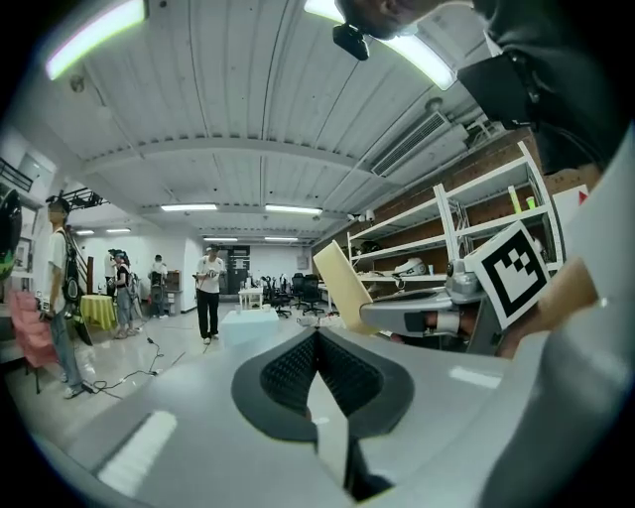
Between the container @ (342,283) and the spot at (395,241), the more distant from the lens is the spot at (395,241).
Between the spot at (300,168) and the spot at (220,214), the more distant from the lens is the spot at (220,214).
Between the spot at (295,285) and the spot at (403,242), the more distant from the lens is the spot at (295,285).
distance from the spot at (220,214) to the container @ (342,283) is roughly 4.71 m
In camera coordinates, the spot at (267,262) has a depth of 5.70 m.
